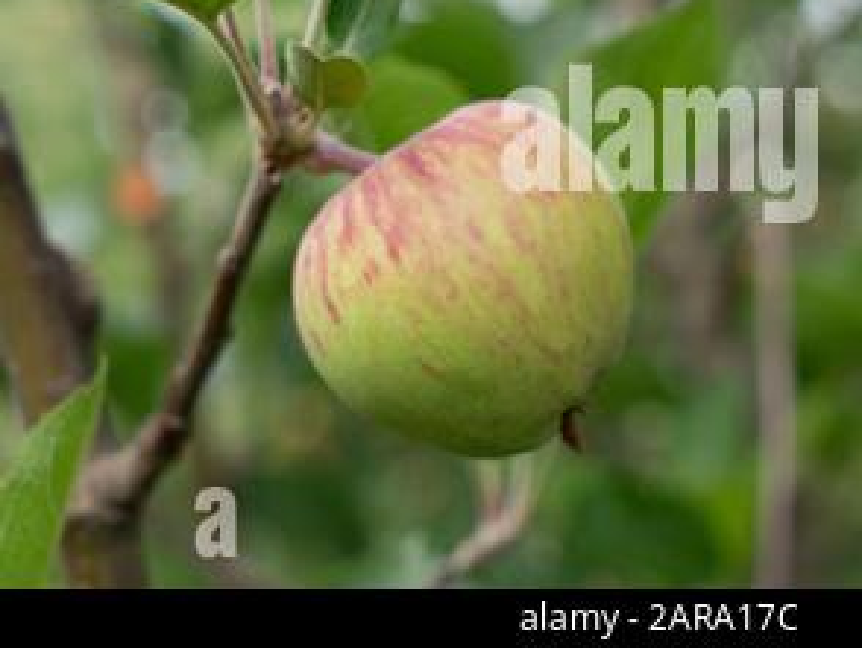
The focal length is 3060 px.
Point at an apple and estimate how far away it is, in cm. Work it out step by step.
Location: (467, 285)
Edge pixels: (365, 414), (581, 145)
Size in pixels = sqrt((581 - 365)^2 + (414 - 145)^2) = 345 px
Physical size ≈ 5.2 cm
Depth = focal length * physical size / size in pixels = 3060 * 5.2 / 345 = 46.1 cm
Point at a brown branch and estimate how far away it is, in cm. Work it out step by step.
Location: (177, 406)
Edge pixels: (80, 584), (280, 171)
Size in pixels = sqrt((280 - 80)^2 + (584 - 171)^2) = 459 px
Physical size ≈ 7.7 cm
Depth = focal length * physical size / size in pixels = 3060 * 7.7 / 459 = 51.3 cm
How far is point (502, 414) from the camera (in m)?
0.466
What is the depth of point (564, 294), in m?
0.462
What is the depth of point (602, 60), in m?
0.580
